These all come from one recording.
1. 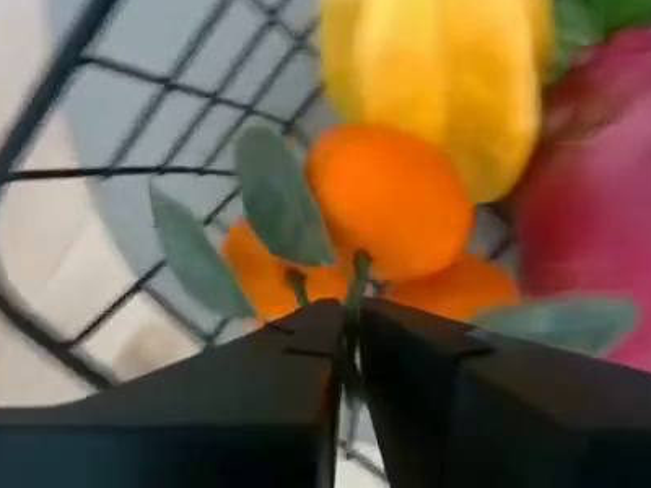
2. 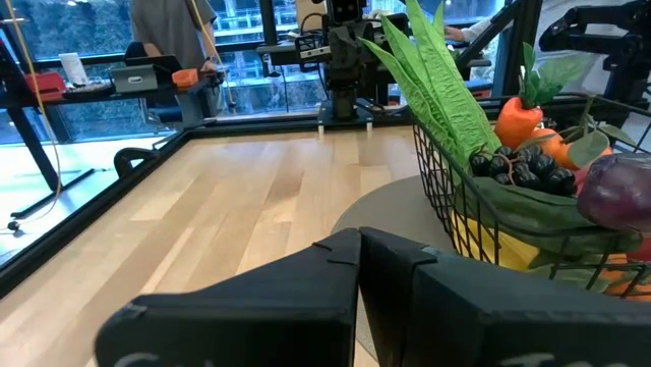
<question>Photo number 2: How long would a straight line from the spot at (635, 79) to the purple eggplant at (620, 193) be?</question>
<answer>74.9 cm</answer>
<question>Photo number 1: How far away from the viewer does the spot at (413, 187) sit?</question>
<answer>15.4 cm</answer>
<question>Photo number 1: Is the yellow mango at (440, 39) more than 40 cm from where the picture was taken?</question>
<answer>no</answer>
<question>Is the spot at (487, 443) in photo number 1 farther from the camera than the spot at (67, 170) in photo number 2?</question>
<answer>no</answer>
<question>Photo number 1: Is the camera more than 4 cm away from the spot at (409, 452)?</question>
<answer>yes</answer>
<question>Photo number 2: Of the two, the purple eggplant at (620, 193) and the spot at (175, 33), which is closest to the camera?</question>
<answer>the purple eggplant at (620, 193)</answer>
